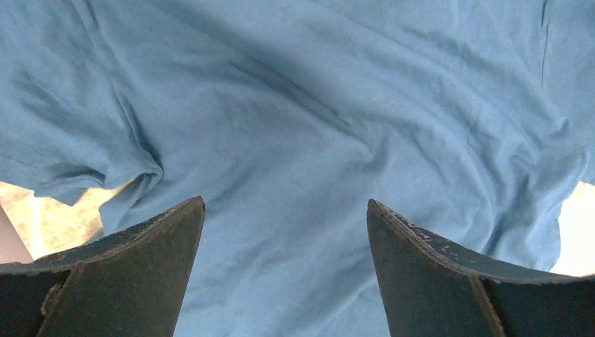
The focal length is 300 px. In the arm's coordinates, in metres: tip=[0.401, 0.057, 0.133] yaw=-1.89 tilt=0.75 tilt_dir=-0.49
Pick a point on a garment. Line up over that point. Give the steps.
Garment: pixel (292, 109)
Spot straight below the gripper: (269, 170)
Error right in the image: about 0.018 m
Error up in the image: about 0.053 m
Image right, in the arm's axes = (cos(yaw), sin(yaw)) = (cos(-1.89), sin(-1.89)) = (-0.314, -0.949)
Image up, in the arm's axes = (-sin(yaw), cos(yaw)) = (0.949, -0.314)
Move = error right * image right + error up * image up = 0.018 * (-0.314, -0.949) + 0.053 * (0.949, -0.314) = (0.045, -0.034) m
Target = tip + move = (0.401, 0.057) + (0.045, -0.034) = (0.446, 0.023) m
Length of the move = sqrt(0.045^2 + (-0.034)^2) = 0.056 m
Lined up before moving (within 0.02 m)? 0.056 >= 0.02, so no
